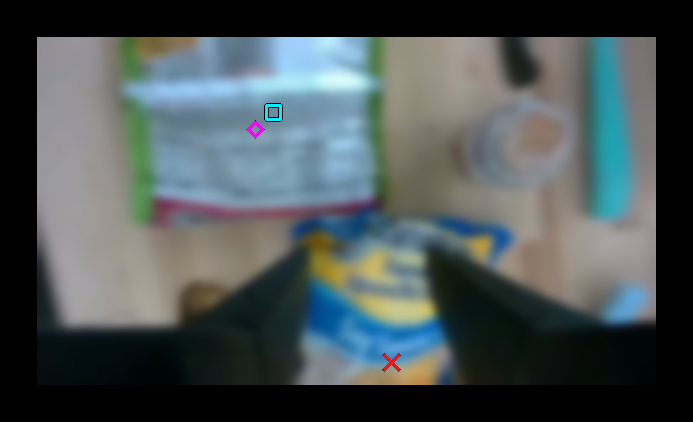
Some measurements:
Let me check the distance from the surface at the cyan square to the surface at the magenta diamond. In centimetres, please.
approximately 1.2 cm
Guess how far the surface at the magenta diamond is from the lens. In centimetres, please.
approximately 14.6 cm
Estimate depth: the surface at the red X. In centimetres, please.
approximately 14.3 cm
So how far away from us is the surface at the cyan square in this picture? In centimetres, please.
approximately 14.4 cm
